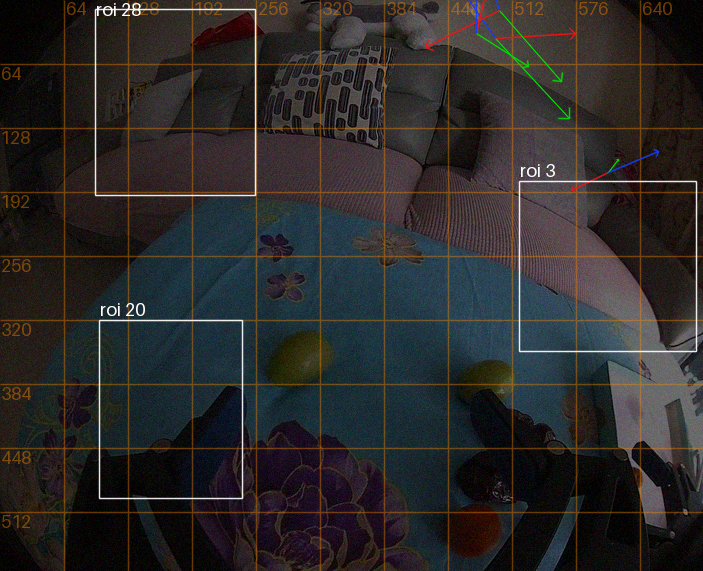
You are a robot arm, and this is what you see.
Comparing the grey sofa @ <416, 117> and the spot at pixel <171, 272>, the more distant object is the grey sofa @ <416, 117>.
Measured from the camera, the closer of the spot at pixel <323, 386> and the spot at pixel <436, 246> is the spot at pixel <323, 386>.
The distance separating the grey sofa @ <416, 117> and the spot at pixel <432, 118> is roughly 6.4 cm.
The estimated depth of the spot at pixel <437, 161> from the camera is 77.7 cm.
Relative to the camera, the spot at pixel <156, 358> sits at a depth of 17.4 cm.
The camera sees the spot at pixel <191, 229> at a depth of 29.0 cm.
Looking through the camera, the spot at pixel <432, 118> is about 72.0 cm away.
